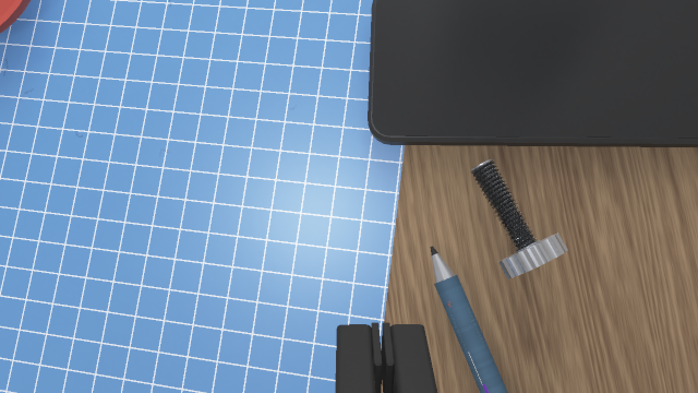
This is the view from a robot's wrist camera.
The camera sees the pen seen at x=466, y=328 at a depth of 8 inches.
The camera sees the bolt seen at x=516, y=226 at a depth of 8 inches.
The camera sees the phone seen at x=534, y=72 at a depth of 8 inches.
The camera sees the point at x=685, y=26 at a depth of 8 inches.
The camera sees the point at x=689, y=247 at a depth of 8 inches.
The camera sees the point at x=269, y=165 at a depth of 9 inches.
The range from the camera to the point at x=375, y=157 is 9 inches.
